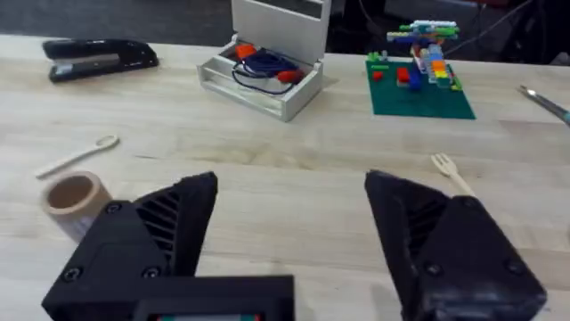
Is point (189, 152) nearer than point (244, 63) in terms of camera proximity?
Yes

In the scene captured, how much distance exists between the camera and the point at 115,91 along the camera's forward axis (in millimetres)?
562

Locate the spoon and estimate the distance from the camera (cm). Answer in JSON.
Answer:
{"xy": [76, 156], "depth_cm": 45.2}

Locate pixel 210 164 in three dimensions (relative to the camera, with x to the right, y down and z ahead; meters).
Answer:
(-0.108, 0.012, 0.449)

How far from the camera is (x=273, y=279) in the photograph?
0.099 m

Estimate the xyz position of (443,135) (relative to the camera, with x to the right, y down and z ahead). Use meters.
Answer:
(0.235, -0.031, 0.497)

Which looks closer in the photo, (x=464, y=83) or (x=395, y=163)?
(x=395, y=163)

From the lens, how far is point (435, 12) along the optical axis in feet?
9.466

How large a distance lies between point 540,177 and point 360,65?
0.345 meters

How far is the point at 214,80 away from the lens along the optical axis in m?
0.572

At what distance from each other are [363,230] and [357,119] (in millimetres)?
199

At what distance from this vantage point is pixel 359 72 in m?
0.613

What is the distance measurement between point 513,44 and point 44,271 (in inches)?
108.97

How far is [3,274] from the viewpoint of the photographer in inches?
13.50

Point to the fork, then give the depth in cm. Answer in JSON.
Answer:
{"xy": [449, 171], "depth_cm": 44.0}

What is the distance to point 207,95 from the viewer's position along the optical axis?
0.557 metres

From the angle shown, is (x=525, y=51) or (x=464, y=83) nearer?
(x=464, y=83)

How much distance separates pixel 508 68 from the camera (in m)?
0.635

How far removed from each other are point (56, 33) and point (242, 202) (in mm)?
2947
